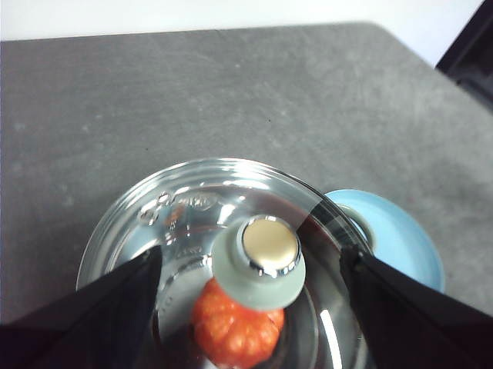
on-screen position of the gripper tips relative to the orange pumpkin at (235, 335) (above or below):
above
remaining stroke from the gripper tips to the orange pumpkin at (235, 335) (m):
0.09
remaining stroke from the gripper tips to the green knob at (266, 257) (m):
0.08
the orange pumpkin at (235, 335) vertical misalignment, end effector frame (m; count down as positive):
0.13
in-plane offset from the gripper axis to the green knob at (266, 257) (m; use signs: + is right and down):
0.01, 0.05
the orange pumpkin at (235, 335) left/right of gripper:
left
